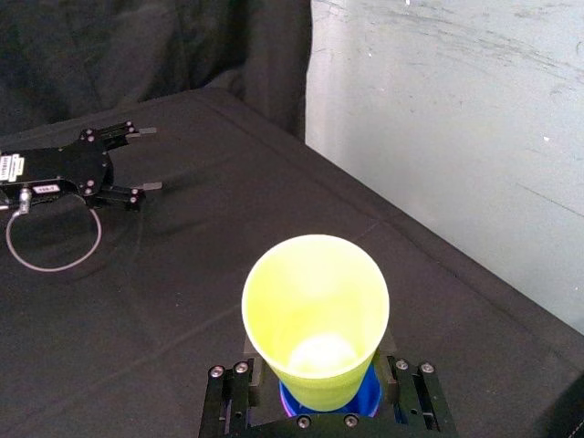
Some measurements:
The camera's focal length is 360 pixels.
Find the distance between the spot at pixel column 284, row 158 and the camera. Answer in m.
0.594 m
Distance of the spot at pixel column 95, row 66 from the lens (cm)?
70.0 cm
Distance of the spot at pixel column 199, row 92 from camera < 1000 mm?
yes
